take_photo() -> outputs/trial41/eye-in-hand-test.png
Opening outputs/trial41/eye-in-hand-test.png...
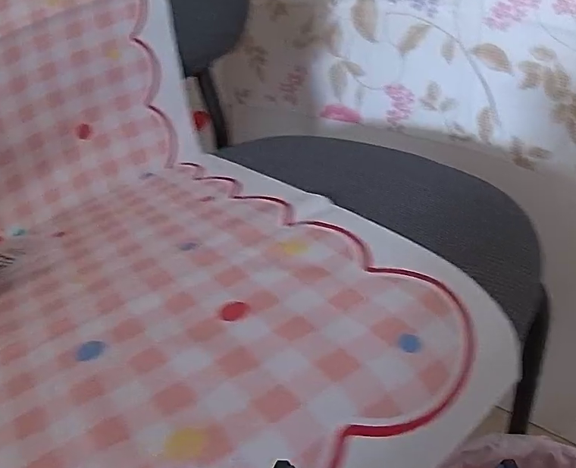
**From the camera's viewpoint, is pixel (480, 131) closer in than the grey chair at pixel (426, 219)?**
no

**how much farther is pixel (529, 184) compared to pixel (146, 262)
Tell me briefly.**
Around 9.3 in, I think.

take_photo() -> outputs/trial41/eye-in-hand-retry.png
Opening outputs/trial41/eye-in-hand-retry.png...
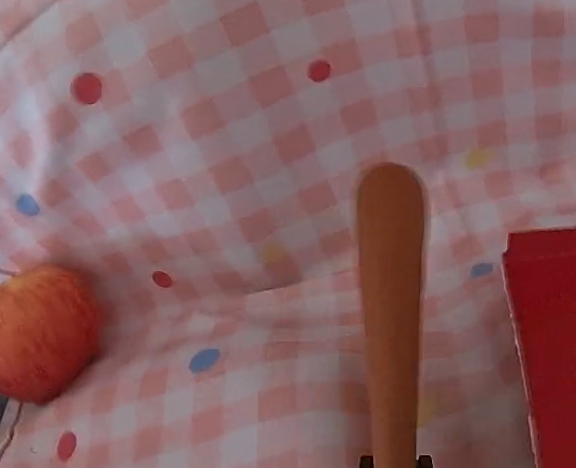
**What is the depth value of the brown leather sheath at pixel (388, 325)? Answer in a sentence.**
Its depth is about 4.5 in.

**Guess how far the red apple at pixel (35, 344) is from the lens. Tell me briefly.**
Somewhere near 8.3 in.

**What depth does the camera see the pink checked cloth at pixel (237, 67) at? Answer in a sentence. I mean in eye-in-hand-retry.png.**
It's about 7.1 in away.

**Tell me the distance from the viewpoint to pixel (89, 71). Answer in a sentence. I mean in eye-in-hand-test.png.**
It's 15.6 in away.

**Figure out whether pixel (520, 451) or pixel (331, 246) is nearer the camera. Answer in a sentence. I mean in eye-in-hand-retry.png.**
Pixel (520, 451) is closer.

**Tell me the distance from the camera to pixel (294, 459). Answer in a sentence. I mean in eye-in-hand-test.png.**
It's 5.9 in away.

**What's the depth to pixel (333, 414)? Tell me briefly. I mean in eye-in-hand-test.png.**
About 6.4 in.

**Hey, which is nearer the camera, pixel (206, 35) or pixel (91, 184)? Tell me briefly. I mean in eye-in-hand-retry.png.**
Going with pixel (206, 35).

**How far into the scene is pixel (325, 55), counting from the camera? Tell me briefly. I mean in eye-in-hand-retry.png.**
7.1 in, roughly.

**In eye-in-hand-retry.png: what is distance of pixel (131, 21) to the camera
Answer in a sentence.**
I'd estimate 6.6 in.

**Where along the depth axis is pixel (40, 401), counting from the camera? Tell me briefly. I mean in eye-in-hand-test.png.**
Approximately 7.0 in.

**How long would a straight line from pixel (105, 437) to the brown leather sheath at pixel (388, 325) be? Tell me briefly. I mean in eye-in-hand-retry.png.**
5.7 in or so.

